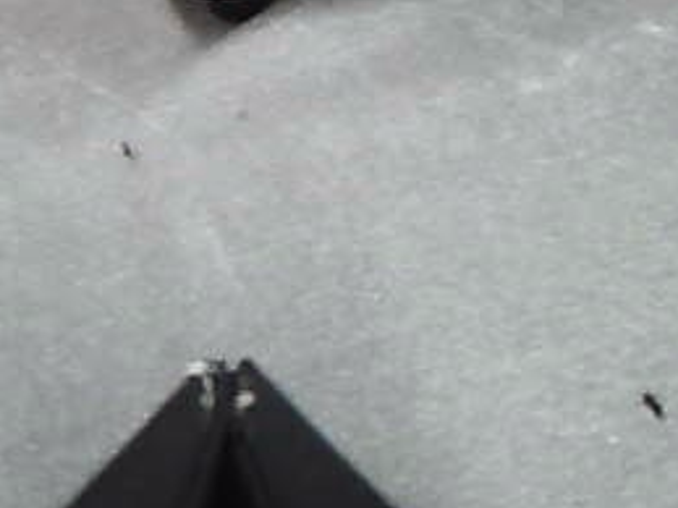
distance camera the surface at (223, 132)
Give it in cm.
27.1 cm
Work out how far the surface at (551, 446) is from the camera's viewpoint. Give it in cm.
21.7 cm
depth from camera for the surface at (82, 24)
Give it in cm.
29.8 cm
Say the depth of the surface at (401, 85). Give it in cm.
27.9 cm
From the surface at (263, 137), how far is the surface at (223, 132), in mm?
9 mm
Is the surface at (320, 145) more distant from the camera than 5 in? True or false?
True
